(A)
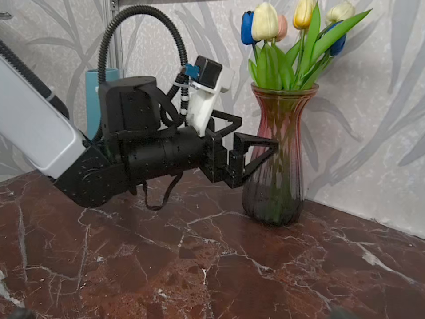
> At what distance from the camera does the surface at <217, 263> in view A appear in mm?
437
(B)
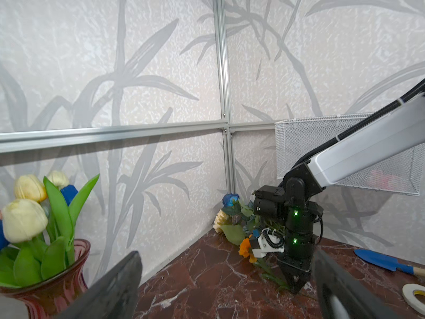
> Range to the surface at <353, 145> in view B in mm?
276
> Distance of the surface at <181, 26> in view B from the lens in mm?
621
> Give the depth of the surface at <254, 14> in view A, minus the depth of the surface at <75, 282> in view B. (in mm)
110
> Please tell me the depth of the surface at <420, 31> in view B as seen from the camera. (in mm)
400
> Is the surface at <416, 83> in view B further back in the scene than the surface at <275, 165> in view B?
No
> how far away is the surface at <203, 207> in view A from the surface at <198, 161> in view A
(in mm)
178
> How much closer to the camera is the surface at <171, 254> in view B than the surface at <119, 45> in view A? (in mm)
232
